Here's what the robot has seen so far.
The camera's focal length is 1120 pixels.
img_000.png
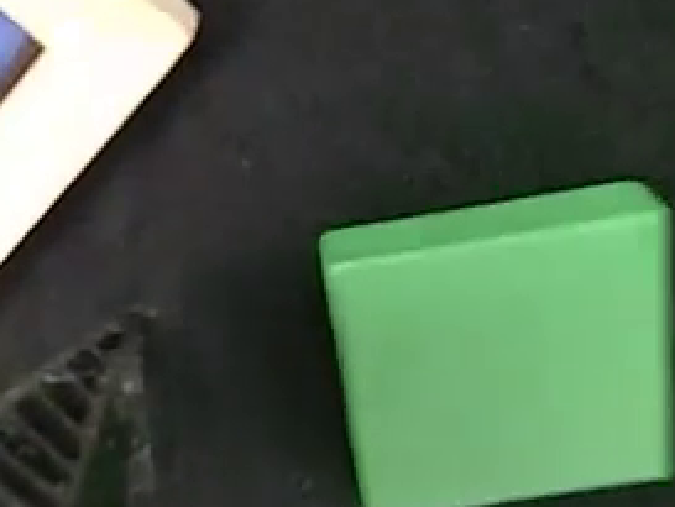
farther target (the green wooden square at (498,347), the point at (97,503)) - the green wooden square at (498,347)
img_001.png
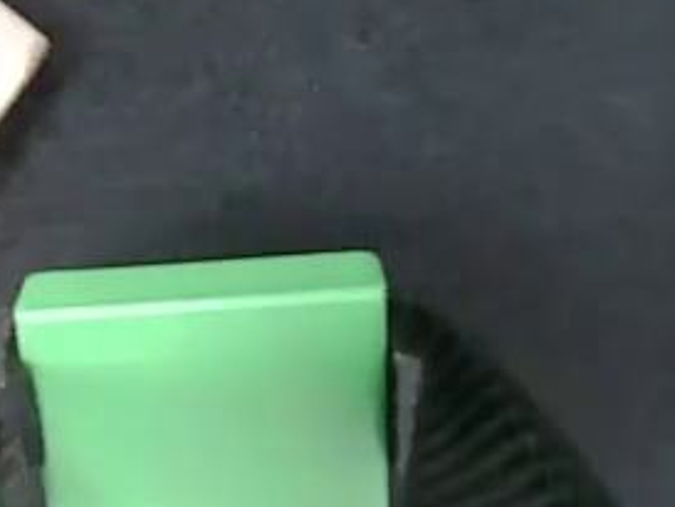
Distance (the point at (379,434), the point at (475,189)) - 3.2 centimeters
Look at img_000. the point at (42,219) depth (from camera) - 12.2 centimeters
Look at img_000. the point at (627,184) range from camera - 12.5 centimeters
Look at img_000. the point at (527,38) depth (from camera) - 11.8 centimeters
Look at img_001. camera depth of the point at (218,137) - 13.1 centimeters
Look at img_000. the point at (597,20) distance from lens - 11.8 centimeters
